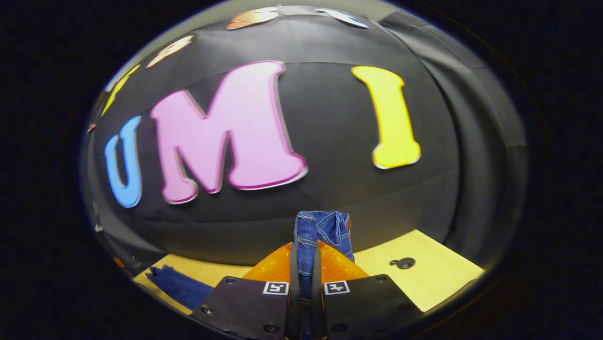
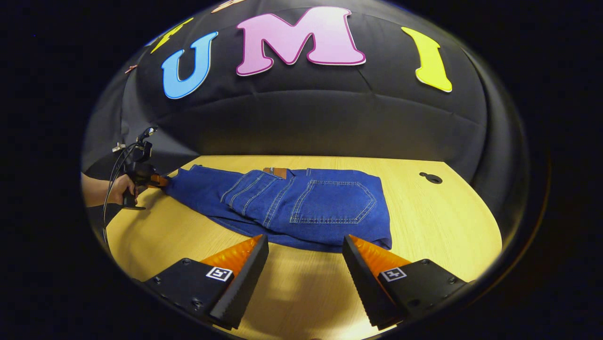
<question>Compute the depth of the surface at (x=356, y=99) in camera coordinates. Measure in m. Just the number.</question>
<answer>0.343</answer>
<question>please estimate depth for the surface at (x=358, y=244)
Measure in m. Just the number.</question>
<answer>0.121</answer>
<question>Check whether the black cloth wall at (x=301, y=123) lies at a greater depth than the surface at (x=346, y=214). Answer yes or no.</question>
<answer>yes</answer>
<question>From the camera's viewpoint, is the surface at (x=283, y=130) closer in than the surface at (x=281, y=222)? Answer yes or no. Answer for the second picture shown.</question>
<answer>no</answer>
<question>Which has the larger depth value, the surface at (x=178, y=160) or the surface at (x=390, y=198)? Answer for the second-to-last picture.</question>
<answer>surface at (x=390, y=198)</answer>
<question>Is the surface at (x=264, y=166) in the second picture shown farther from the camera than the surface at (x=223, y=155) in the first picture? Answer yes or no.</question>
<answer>yes</answer>
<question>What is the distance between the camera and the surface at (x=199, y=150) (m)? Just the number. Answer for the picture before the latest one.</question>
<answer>0.316</answer>
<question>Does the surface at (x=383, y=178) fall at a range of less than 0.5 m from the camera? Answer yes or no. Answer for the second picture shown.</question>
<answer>yes</answer>
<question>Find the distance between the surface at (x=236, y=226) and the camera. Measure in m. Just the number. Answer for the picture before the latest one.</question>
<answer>0.372</answer>
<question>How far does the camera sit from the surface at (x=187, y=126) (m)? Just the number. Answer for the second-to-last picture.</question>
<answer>0.298</answer>
